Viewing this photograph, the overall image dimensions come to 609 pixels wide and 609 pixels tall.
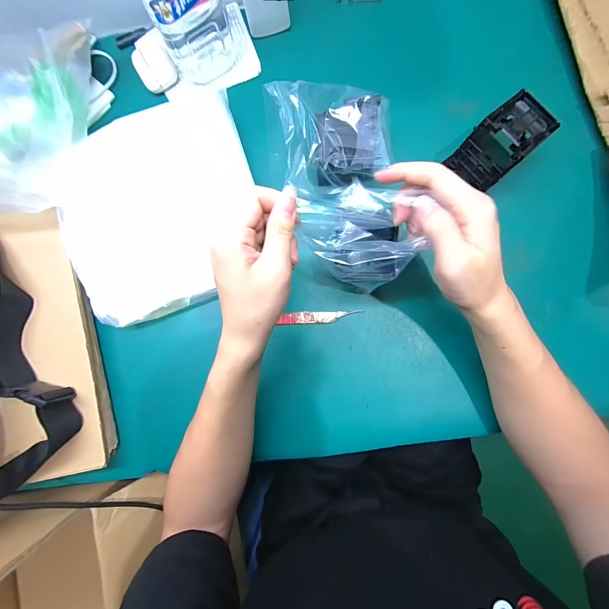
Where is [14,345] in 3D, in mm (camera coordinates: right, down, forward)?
(-341, 49, 330)

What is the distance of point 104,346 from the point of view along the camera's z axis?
35.9 cm

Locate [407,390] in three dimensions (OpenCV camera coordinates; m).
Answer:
(0.123, 0.103, 0.336)

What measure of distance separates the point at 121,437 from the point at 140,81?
46.2cm

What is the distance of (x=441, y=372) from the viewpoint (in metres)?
0.332

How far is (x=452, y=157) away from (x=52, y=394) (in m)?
0.518

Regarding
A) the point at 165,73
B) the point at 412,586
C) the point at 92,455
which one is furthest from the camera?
the point at 165,73

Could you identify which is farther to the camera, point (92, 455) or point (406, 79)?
point (406, 79)

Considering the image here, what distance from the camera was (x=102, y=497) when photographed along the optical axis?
1.167 feet

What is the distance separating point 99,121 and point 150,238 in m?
0.155

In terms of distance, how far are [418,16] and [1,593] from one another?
47.70 inches

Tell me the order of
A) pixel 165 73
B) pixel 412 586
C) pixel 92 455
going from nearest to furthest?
pixel 412 586
pixel 92 455
pixel 165 73

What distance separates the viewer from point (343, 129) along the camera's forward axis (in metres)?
0.292

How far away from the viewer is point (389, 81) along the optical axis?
37.8 cm

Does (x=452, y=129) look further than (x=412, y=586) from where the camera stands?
Yes

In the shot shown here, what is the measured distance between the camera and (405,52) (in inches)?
14.73

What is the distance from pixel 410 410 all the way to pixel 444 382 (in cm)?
5.1

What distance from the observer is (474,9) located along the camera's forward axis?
0.350m

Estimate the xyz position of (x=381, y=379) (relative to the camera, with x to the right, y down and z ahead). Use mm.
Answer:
(92, 90, 339)

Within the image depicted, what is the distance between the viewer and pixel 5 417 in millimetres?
345

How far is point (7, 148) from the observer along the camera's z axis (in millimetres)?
299

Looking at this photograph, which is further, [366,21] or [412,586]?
[366,21]
